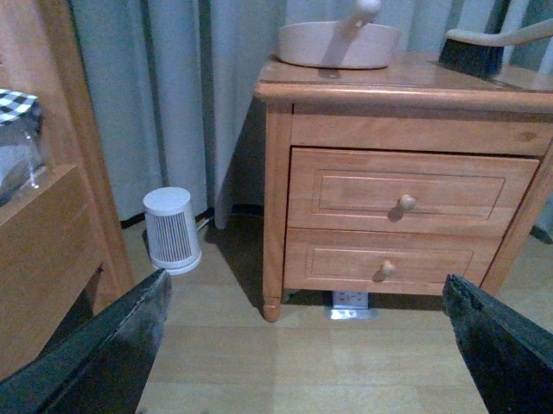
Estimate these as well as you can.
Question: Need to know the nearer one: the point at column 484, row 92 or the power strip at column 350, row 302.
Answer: The point at column 484, row 92

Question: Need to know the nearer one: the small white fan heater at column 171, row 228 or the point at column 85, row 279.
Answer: The point at column 85, row 279

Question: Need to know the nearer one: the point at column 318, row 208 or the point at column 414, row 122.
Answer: The point at column 414, row 122

